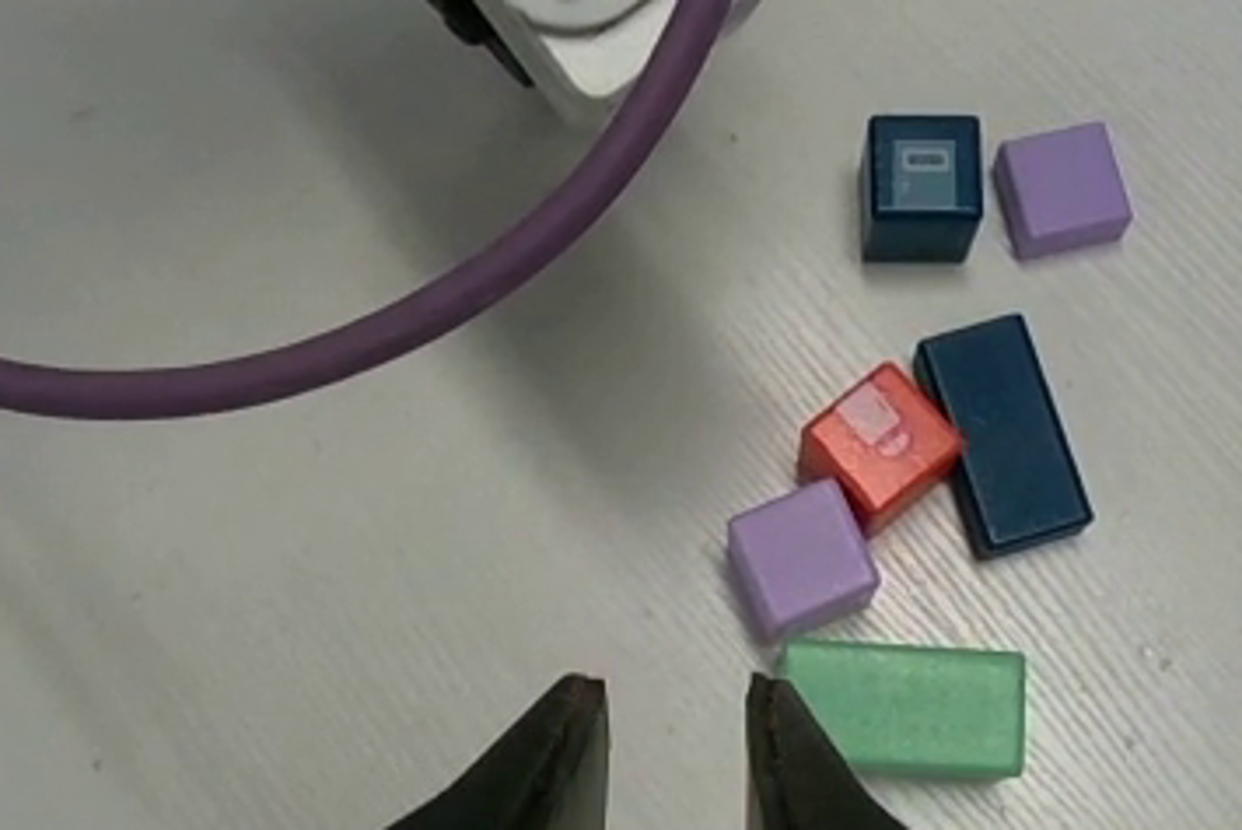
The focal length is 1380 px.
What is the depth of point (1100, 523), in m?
0.366
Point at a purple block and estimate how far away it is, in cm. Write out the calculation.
Position in the image: (1061, 190)
Opposite edges: (1003, 203), (1119, 178)
Span in the image = √((1119 - 1003)² + (203 - 178)²) = 119 px
Physical span ≈ 3.2 cm
Depth = focal length · physical span / span in the image = 1380 · 3.2 / 119 = 37.1 cm
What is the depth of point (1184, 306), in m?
0.378
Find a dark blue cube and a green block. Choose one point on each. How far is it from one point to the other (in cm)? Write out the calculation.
Dark blue cube: pixel (921, 155), depth ≈ 35.6 cm
Green block: pixel (921, 712), depth ≈ 32.8 cm
Difference across the image ≈ 14.1 cm
Depth difference = 35.6 - 32.8 = 2.8 cm
Straight-line distance = √(difference across the image² + depth difference²) = √(14.1² + 2.8²) = 14.4 cm
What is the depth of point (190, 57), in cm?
39.9
